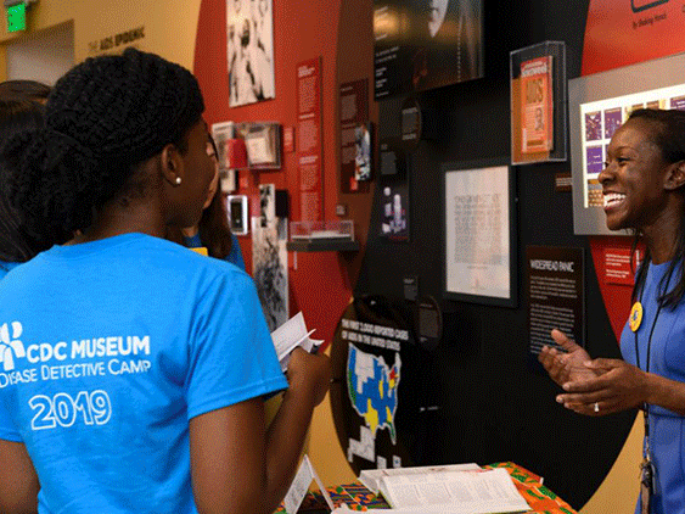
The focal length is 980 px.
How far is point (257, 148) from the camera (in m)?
5.084
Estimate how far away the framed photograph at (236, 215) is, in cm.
536.7
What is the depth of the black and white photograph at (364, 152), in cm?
434.8
